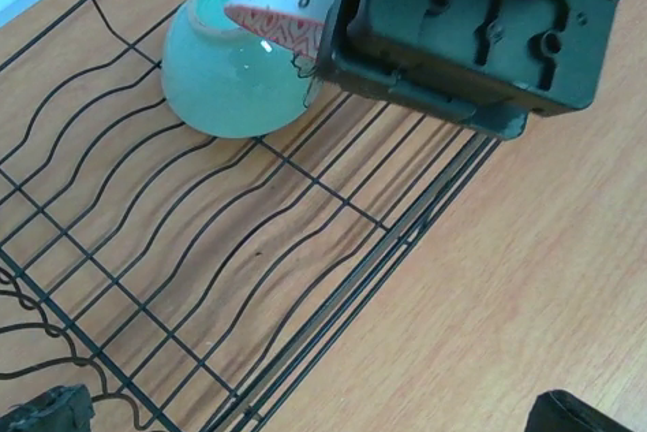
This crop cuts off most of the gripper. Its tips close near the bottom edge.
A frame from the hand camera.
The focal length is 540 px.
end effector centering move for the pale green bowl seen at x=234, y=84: 5.0 cm left / 0.7 cm up
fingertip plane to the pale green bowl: 27.4 cm
